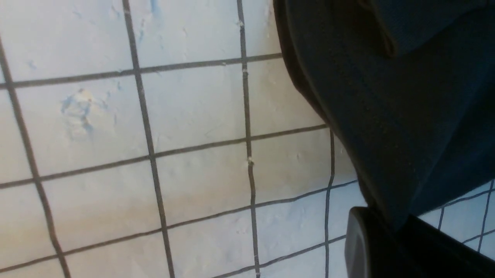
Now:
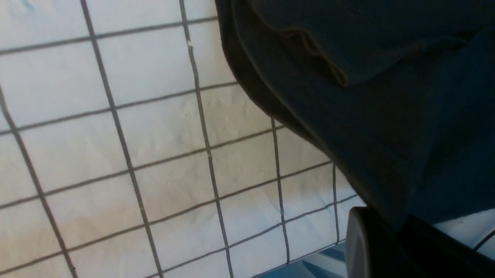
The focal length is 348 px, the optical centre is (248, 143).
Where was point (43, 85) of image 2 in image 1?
[95, 211]
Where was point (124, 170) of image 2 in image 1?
out of view
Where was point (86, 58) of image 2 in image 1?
[143, 182]
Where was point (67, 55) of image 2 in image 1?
[124, 180]
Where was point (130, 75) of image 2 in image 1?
[187, 197]
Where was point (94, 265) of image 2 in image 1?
out of view
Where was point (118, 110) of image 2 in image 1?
[169, 232]
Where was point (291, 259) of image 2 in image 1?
out of view
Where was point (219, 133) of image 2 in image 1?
[270, 250]
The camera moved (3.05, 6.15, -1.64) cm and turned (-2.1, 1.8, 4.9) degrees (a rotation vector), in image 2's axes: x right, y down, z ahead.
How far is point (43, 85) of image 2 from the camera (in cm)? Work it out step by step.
Match in image 1: (95, 211)
Lens distortion: small
Without the rotation = (95, 211) rotated by (2.1, -1.8, -4.9) degrees = (89, 212)
Shift in y = 212 - 85 = 127 px
Pixels from centre = 212 - 143 = 69 px
Depth = (focal length × move down - pixels from centre × move ahead) / shift = (348 × 6.15 - 69 × (-1.64)) / 127 = (2140.2 - (-113.16)) / 127 = 2253.36 / 127 = 17.7 cm
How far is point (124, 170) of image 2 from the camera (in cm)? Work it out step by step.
Match in image 1: out of view, so can't triangulate
Estimated depth ≈ 21.0 cm
